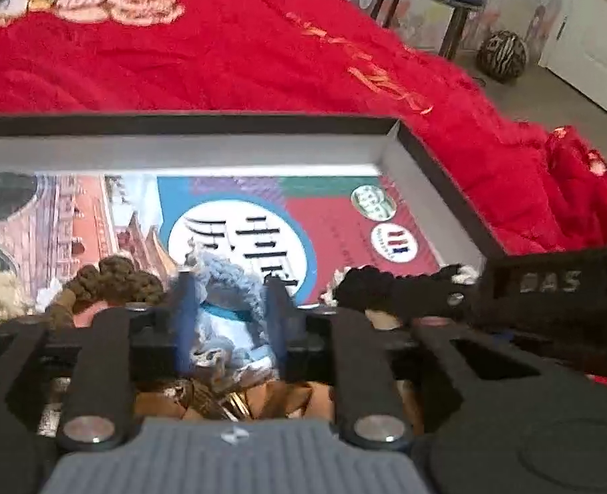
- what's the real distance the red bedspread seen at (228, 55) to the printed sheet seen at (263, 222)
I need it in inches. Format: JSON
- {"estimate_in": 8.0}
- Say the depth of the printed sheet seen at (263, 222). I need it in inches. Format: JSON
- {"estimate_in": 10.9}
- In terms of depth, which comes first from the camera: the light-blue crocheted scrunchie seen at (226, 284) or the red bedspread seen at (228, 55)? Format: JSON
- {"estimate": "light-blue crocheted scrunchie"}
